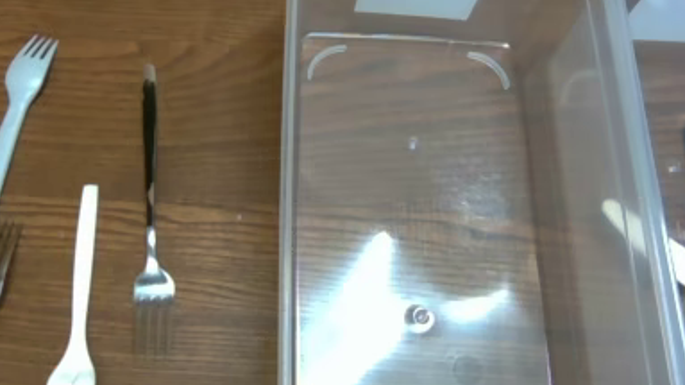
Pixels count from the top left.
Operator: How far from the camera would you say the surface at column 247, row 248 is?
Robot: 0.366 meters
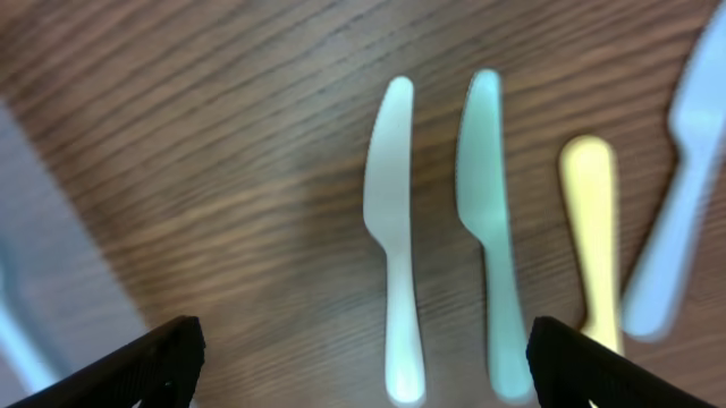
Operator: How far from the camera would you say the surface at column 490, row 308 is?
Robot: 0.195 meters
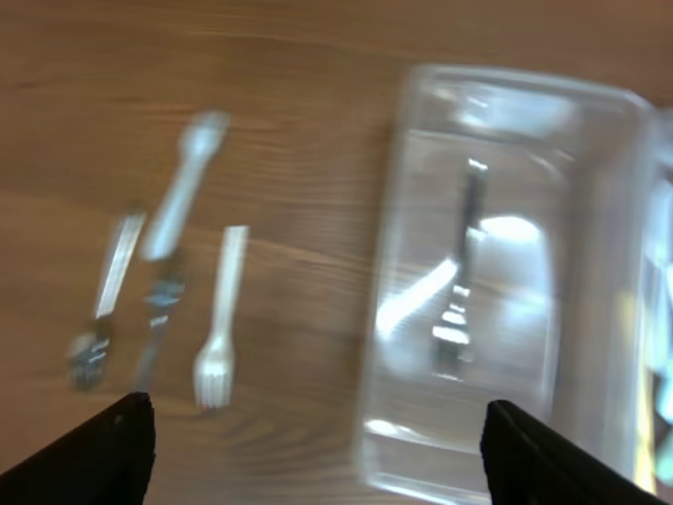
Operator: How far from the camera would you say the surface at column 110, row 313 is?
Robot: 0.423 meters
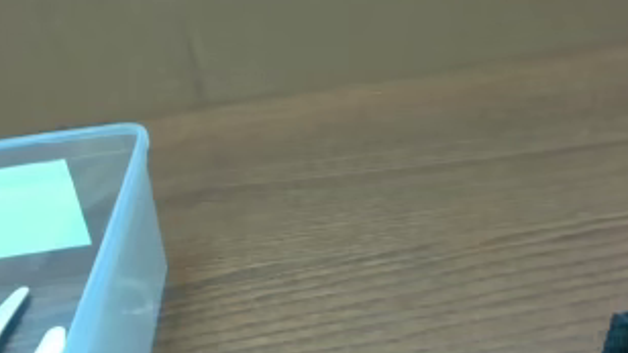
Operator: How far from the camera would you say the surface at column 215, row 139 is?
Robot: 0.578 meters
